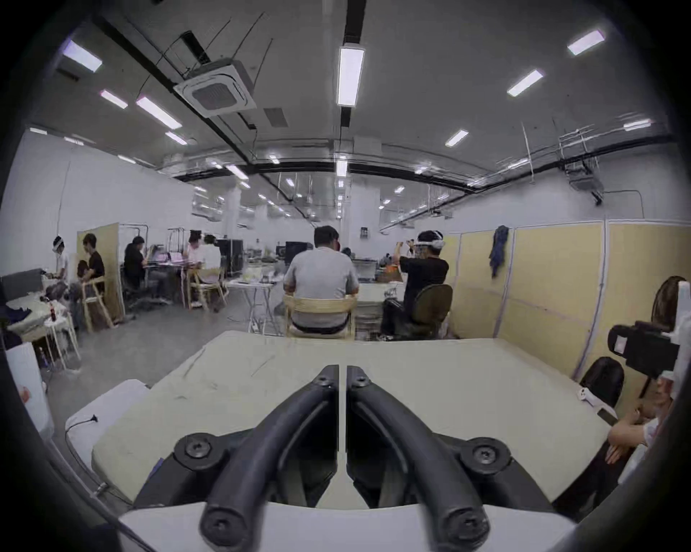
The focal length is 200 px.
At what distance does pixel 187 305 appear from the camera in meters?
2.821

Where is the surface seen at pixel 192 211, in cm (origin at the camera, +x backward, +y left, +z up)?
(-524.5, 501.6, 213.4)

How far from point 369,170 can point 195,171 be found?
623.4cm

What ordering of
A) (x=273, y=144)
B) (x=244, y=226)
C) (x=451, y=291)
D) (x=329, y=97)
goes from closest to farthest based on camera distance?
(x=451, y=291)
(x=329, y=97)
(x=273, y=144)
(x=244, y=226)

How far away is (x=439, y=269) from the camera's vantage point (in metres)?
1.780

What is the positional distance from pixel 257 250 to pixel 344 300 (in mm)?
6552

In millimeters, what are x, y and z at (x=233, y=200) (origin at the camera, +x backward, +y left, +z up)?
(-6556, 4199, 2866)

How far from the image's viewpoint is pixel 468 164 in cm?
649.0

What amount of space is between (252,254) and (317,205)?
3004 mm

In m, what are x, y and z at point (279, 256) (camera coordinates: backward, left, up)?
(-7.123, 2.391, 0.734)

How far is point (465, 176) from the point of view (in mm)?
6505

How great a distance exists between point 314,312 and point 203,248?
2561mm

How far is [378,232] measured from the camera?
676.9 centimetres

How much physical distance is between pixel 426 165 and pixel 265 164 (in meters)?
5.644

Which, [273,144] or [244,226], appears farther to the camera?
[244,226]

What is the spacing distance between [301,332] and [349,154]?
6.520 m

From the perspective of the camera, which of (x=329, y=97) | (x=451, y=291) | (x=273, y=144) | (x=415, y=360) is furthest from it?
(x=273, y=144)

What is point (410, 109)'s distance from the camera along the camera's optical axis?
14.286ft

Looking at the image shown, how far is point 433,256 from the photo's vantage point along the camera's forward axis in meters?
1.881

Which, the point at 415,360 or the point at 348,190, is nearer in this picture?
the point at 415,360

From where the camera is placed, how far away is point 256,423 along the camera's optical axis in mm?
512

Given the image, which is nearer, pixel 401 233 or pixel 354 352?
pixel 354 352

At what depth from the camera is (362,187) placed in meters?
6.542
